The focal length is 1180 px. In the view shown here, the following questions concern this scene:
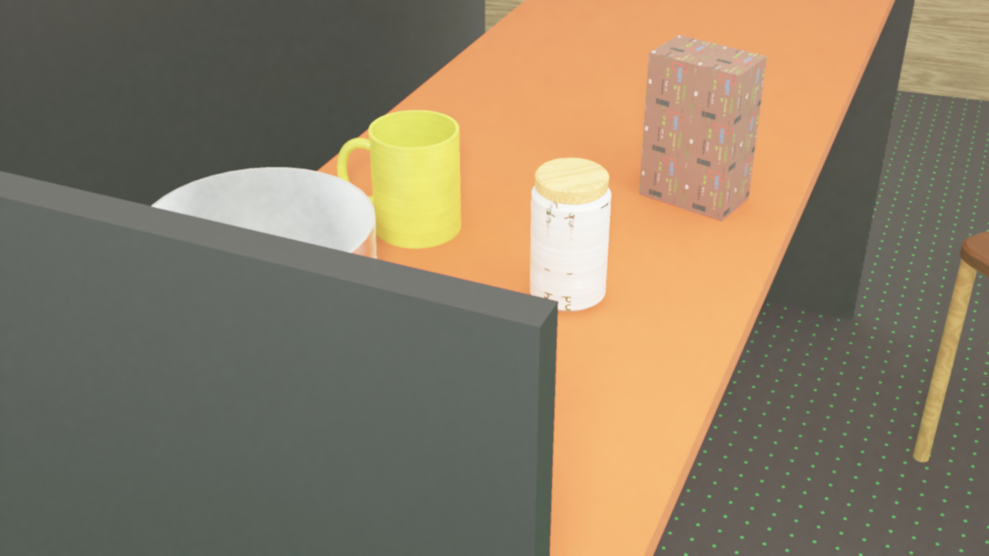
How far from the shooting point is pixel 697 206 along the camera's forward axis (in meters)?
1.246

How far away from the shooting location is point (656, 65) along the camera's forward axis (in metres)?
1.200

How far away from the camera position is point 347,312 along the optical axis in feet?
1.617

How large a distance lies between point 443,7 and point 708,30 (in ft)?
2.718

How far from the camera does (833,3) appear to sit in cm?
180.3

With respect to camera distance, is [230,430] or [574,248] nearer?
[230,430]

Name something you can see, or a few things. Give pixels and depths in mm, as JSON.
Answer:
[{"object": "jar", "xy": [569, 233], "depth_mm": 1042}, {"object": "mug", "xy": [412, 177], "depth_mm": 1148}]

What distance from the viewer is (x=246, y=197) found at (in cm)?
109.7

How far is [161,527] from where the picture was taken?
626 millimetres

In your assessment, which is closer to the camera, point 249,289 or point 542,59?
point 249,289

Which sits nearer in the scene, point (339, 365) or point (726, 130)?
point (339, 365)

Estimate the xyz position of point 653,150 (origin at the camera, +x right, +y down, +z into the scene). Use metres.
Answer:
(0.167, -0.135, 1.249)

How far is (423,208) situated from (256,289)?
665 millimetres

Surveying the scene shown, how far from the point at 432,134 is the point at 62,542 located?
644 mm

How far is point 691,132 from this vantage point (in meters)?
1.210

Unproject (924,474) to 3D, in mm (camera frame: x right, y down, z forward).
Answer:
(788, 360, 2170)

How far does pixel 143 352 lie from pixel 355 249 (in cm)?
41.5

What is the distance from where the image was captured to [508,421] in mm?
487
